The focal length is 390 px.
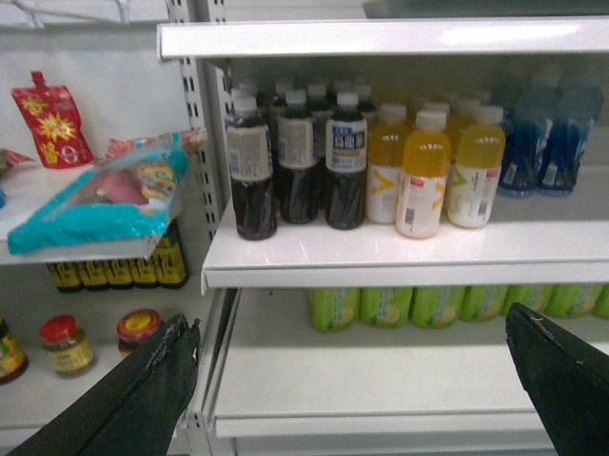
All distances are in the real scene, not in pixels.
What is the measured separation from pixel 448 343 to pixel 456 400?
128 mm

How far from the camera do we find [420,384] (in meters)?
0.671

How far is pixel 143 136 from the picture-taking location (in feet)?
2.583

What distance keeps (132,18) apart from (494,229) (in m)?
0.715

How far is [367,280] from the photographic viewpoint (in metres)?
0.543

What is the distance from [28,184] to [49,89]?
178 millimetres

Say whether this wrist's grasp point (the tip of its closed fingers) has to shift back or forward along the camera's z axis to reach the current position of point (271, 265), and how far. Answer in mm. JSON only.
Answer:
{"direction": "forward", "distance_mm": 440}

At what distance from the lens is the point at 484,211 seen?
0.599 meters

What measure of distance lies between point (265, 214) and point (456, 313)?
446mm

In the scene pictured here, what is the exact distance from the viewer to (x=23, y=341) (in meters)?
0.762

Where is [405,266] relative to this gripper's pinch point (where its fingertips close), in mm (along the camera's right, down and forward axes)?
(125, 23, 438)

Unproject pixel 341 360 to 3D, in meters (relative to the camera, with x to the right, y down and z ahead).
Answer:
(0.057, 0.239, 0.718)

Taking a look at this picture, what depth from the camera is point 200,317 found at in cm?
82.3

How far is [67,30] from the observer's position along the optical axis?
26.94 inches

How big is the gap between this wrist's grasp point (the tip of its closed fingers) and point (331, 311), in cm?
65.7

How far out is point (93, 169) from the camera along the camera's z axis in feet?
2.240

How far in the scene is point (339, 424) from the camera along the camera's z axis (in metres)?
0.622

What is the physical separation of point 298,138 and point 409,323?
17.89 inches

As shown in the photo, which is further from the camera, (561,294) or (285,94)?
(561,294)

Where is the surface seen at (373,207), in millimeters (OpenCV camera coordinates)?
(102, -44, 623)

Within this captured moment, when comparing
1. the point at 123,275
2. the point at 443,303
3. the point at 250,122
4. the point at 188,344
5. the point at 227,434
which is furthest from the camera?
the point at 123,275

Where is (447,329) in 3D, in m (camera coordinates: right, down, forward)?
(0.280, 0.195, 0.779)

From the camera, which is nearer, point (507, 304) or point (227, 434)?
point (227, 434)

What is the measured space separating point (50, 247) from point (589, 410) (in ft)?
1.892

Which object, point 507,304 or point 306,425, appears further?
point 507,304

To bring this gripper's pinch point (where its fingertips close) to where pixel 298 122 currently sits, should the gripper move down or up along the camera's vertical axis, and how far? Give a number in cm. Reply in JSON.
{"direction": "up", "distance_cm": 18.7}

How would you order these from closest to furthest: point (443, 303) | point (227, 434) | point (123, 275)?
point (227, 434) → point (443, 303) → point (123, 275)
